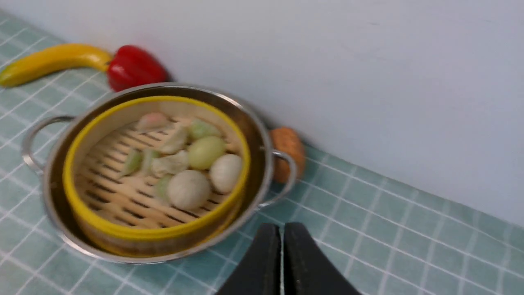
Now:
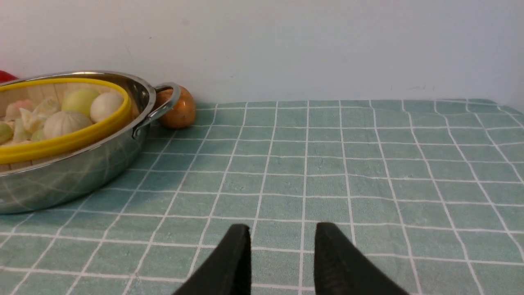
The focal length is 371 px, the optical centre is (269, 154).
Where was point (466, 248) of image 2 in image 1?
out of view
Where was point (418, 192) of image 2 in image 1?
out of view
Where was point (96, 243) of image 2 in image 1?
out of view
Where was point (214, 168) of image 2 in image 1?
hidden
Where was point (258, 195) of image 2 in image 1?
out of view
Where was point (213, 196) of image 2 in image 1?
out of view
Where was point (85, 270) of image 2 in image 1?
out of view
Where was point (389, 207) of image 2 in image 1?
out of view
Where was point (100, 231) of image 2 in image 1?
out of view
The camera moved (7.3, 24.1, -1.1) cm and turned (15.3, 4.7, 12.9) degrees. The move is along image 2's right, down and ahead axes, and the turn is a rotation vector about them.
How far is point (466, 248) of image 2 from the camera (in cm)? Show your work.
In image 1: out of view, so can't triangulate
Depth ≈ 31.8 cm
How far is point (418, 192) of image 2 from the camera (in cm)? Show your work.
In image 1: out of view, so can't triangulate
Depth ≈ 38.6 cm
